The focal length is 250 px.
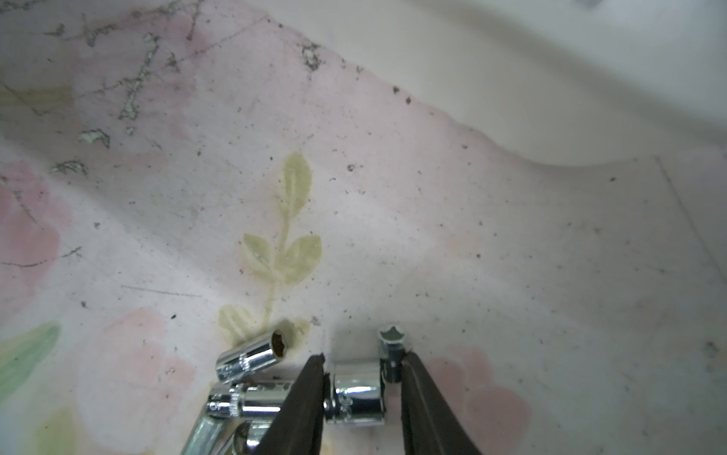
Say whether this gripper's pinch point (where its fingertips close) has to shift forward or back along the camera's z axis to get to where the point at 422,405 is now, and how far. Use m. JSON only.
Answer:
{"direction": "back", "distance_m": 0.026}

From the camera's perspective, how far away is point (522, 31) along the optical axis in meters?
0.096

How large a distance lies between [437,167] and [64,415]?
20.5 centimetres

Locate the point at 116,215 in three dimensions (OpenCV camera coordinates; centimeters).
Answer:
(-11.5, -0.3, 12.1)

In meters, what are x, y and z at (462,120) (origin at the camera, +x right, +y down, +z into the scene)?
(0.041, -0.039, 0.102)

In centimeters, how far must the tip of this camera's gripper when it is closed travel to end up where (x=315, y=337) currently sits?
2.4

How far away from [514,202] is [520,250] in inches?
0.69

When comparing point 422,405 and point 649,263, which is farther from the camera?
point 649,263

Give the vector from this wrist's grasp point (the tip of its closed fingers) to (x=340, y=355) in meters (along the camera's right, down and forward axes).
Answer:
(-0.008, 0.000, 0.011)

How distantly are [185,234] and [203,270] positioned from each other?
0.018 meters

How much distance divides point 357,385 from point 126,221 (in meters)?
0.126

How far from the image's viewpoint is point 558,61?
0.096 metres

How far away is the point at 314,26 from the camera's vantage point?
0.110 meters

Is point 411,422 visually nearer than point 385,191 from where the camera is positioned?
Yes

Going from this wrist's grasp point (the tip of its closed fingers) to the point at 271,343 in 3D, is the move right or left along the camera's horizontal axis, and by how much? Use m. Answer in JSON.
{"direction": "left", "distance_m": 0.035}

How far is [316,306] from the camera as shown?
0.355 feet

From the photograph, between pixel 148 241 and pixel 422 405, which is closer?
pixel 422 405

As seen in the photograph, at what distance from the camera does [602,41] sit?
0.092 metres

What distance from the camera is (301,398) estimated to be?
7.3cm

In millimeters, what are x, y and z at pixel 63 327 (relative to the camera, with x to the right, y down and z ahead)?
(-143, 47, 123)

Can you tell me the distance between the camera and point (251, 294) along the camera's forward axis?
11.2 centimetres

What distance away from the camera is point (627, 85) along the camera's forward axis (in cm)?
9.3

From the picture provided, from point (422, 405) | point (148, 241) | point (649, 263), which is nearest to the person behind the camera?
point (422, 405)

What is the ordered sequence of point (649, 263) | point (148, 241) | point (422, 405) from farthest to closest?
point (148, 241), point (649, 263), point (422, 405)

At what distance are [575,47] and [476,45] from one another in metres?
0.034

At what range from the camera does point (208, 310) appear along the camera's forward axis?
114mm

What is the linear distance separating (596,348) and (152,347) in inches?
7.31
